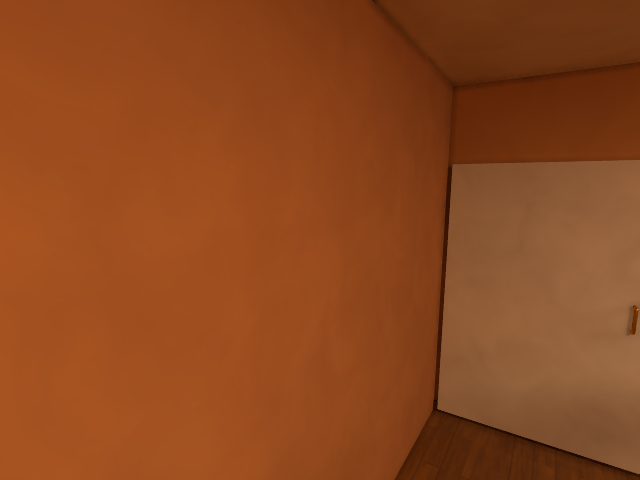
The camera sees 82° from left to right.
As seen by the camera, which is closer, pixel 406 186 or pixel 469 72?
pixel 406 186

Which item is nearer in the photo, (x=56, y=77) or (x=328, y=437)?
(x=56, y=77)

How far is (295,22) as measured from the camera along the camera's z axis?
3.881ft

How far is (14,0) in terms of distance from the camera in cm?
58.1

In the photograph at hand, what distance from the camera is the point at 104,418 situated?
762 millimetres

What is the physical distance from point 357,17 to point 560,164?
1.895m

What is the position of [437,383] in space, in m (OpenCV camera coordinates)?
(1.055, 1.289, 3.285)

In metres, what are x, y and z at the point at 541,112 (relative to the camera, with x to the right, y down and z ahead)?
(1.604, -0.923, 2.648)

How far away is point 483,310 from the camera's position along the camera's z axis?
116.04 inches

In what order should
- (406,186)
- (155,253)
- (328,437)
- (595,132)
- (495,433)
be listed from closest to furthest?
(155,253) < (328,437) < (406,186) < (595,132) < (495,433)

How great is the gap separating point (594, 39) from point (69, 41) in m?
2.488

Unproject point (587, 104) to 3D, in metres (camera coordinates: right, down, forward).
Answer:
(1.831, -0.927, 2.504)

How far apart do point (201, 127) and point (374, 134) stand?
3.439 feet

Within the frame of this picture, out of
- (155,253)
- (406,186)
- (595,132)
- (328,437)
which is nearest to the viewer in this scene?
(155,253)

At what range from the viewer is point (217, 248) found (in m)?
0.984

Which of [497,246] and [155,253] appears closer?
[155,253]

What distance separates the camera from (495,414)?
2986 mm

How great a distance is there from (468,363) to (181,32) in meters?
3.102

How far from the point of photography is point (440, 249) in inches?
120.30

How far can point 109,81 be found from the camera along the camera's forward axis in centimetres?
71.4

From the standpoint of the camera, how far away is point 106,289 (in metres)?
0.743

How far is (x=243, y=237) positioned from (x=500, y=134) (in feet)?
8.198

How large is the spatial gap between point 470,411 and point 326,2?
316.4 centimetres
